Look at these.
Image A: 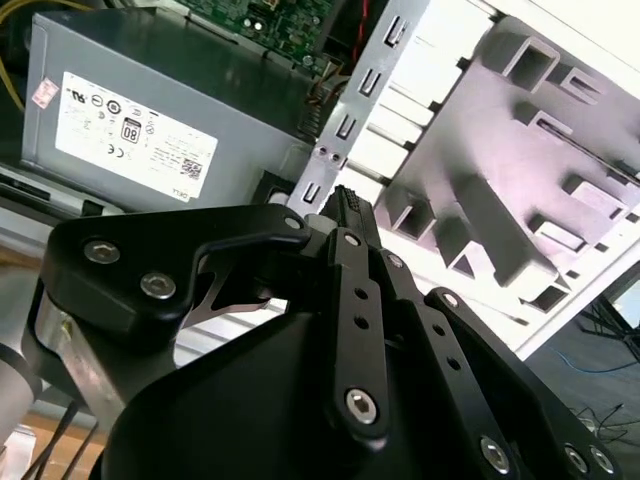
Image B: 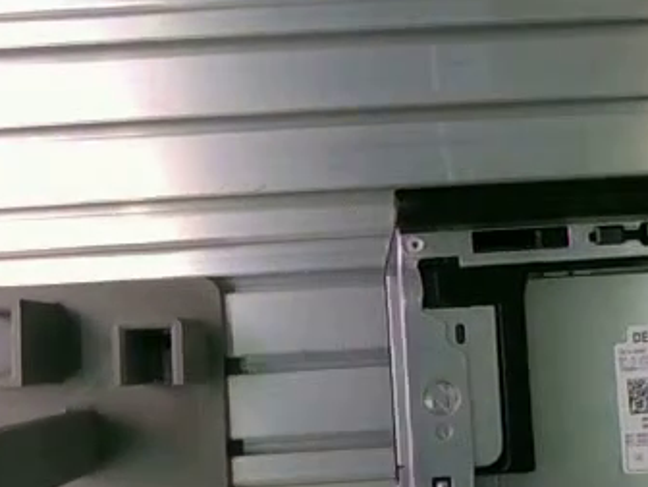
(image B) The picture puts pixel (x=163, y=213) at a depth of 38.5 cm.
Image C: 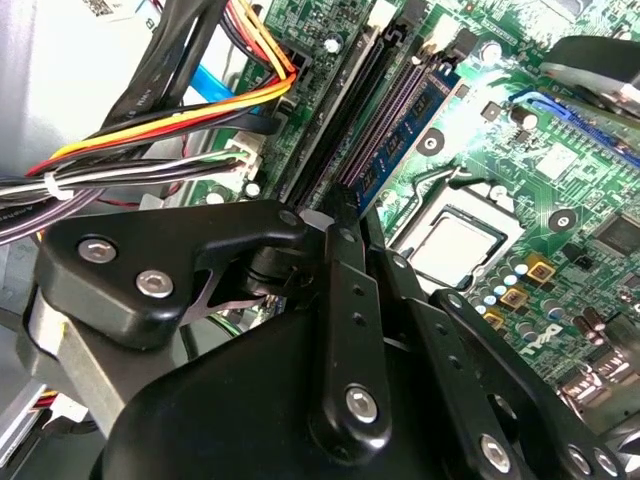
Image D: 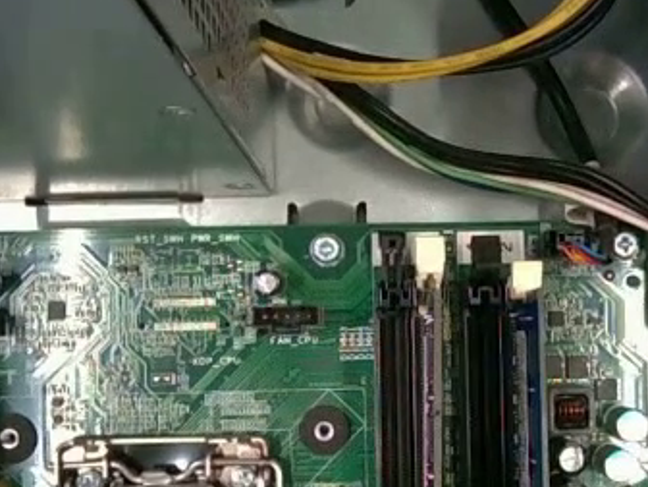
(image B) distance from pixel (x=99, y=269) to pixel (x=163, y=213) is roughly 4.1 cm
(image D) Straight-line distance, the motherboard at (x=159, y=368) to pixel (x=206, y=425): 1.8 cm.
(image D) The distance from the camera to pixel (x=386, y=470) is 17.1 cm.
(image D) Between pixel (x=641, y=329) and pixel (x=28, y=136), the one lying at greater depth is pixel (x=641, y=329).
